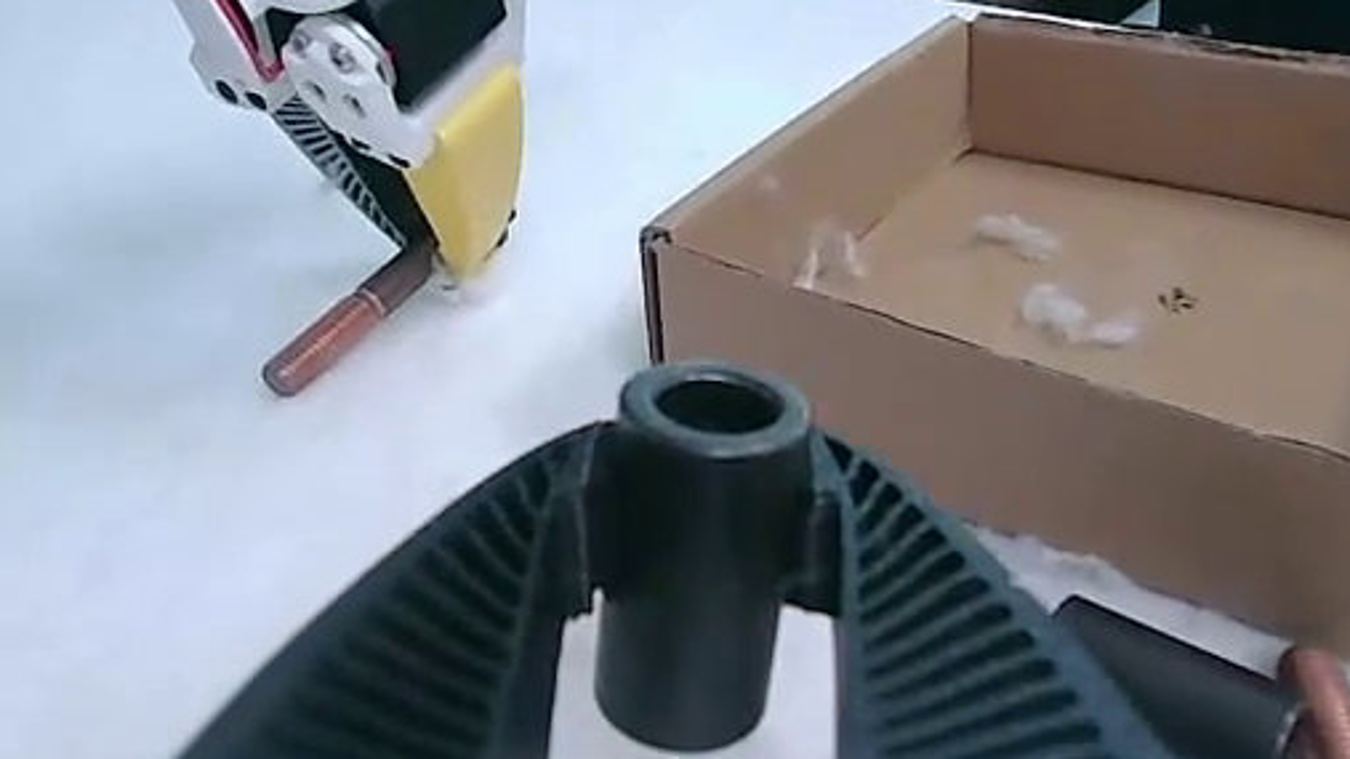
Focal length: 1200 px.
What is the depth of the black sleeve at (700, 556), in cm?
13.1
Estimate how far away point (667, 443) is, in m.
0.118
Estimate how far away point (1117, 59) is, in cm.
33.3
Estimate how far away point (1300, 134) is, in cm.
31.3
